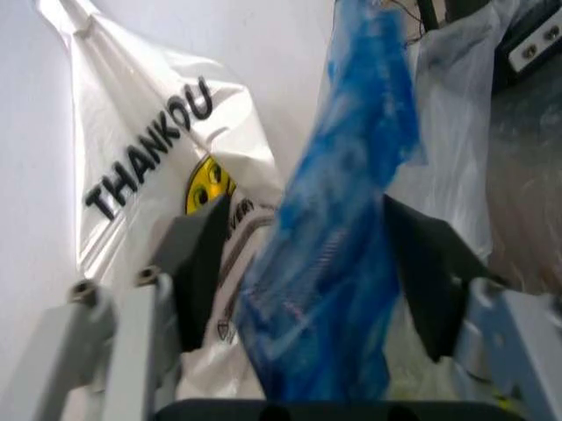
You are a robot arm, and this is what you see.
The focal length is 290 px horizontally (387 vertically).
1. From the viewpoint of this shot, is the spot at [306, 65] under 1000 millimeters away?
Yes
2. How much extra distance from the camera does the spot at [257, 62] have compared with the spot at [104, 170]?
151 millimeters
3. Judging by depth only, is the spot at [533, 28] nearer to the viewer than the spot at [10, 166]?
Yes
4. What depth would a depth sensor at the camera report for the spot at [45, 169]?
299 millimeters
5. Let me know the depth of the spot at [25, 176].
289 millimeters
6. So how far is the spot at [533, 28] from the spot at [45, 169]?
420 millimeters
